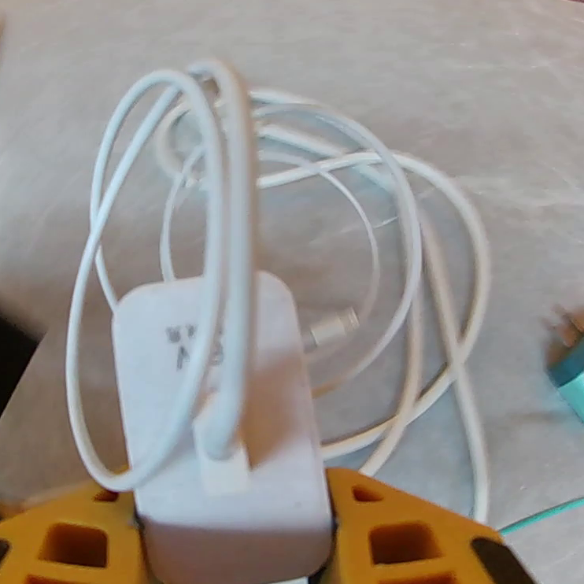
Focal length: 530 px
1. How far away is the white plug near (212, 365) from the hand's fingertips? Tell me briefly.
Looks like 3.3 cm.
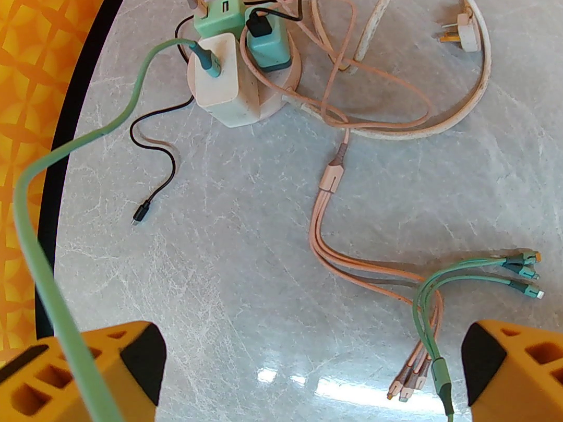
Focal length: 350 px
2. How far away is the teal plug near (267, 45) from the hand's fingertips? Tell me briefly.
Looks like 20.1 cm.
